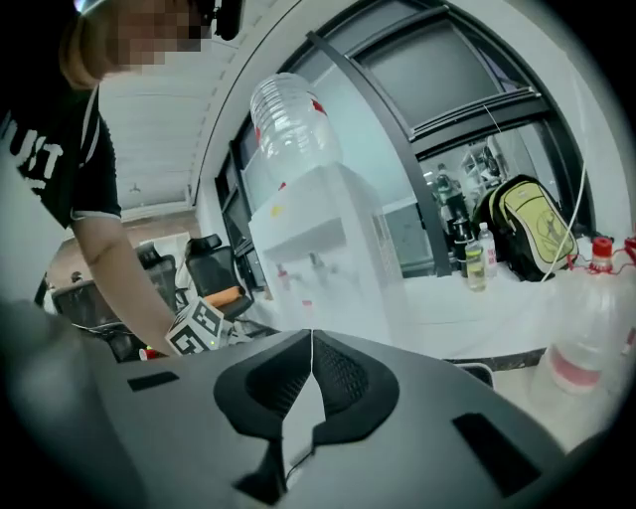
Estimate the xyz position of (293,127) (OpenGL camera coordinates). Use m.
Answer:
(-0.064, 0.338, -0.324)

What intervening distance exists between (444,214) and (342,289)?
681 mm

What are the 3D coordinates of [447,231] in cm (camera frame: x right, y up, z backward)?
(61.8, 11.7, -58.1)

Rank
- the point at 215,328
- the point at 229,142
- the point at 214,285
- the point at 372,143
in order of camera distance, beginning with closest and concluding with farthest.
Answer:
the point at 215,328
the point at 372,143
the point at 214,285
the point at 229,142

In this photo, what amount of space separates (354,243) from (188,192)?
12.315 feet

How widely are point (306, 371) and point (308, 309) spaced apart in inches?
11.01

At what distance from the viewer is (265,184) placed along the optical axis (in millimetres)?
1468

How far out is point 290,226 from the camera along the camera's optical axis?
29.5cm

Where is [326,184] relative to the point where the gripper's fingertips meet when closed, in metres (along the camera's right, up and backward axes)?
(0.021, 0.171, -0.127)

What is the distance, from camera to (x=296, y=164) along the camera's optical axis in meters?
0.353

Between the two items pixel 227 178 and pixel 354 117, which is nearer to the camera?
pixel 354 117

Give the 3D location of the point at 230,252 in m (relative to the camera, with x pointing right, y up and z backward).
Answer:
(-0.943, 0.038, -1.479)

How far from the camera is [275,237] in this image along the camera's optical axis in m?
0.329

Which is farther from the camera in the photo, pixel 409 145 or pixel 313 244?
pixel 409 145

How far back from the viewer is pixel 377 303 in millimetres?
243

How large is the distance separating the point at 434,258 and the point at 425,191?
1.071 ft

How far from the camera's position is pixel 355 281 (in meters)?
0.265

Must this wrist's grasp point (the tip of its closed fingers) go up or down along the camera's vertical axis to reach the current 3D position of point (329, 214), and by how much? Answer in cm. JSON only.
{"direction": "up", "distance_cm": 12.1}

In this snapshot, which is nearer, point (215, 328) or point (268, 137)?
point (215, 328)

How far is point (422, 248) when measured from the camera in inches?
29.71

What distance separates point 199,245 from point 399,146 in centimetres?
187.1

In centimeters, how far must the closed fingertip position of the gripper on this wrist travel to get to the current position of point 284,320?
34.3

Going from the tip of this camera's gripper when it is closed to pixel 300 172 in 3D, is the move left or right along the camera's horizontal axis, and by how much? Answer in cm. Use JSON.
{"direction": "left", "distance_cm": 3.8}

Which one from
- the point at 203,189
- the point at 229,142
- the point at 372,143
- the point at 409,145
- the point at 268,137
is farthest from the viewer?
the point at 203,189

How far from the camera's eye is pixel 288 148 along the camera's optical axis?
0.342 m

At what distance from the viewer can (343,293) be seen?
293 millimetres

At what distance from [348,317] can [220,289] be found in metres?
1.443
